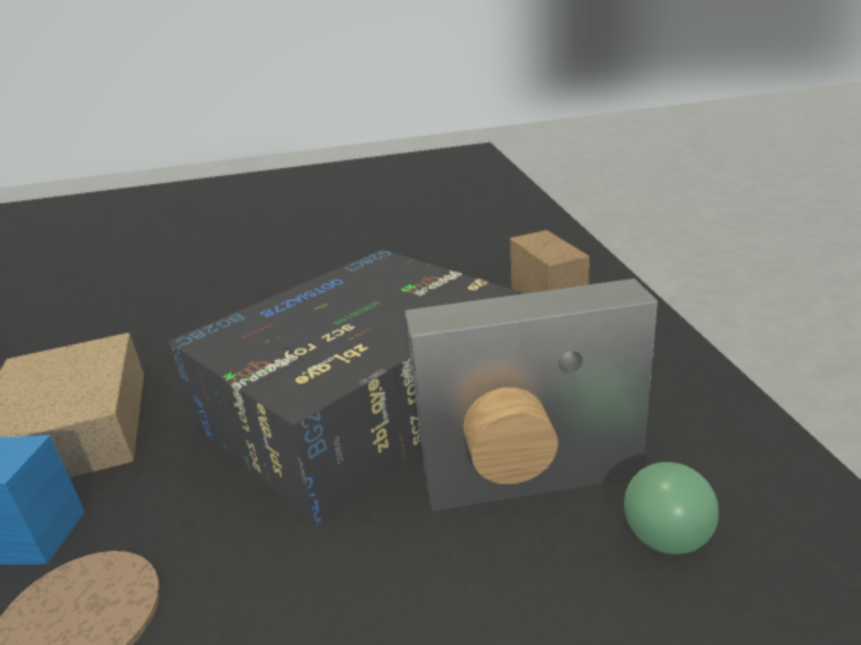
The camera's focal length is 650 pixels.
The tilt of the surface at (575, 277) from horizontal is 90°.
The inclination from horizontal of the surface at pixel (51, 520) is 90°.
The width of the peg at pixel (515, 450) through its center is 5 cm.
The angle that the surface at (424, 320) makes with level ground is 0°.
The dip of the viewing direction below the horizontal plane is 28°.
